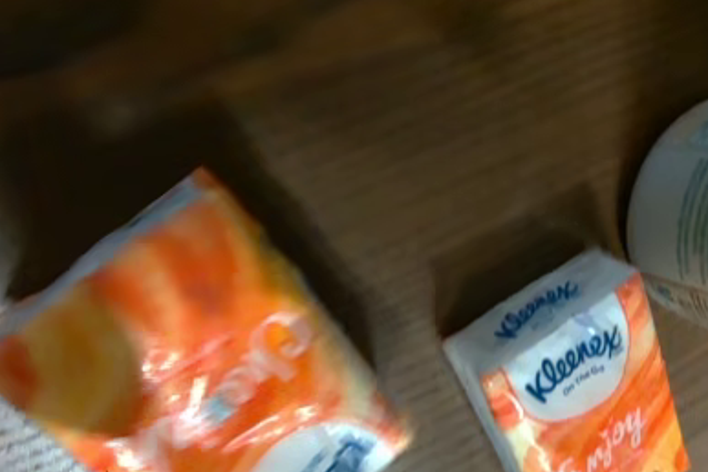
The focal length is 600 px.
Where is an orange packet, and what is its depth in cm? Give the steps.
Pixel: (176, 361)
Edge pixels: (95, 471), (312, 297)
Apparent size = √((312 − 95)² + (471 − 297)²) = 278 px
True size ≈ 5.1 cm
Distance from the camera = focal length × true size ÷ apparent size = 600 × 5.1 ÷ 278 = 11.0 cm
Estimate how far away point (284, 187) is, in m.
0.135
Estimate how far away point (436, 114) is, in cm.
14.2
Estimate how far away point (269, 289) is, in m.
0.113
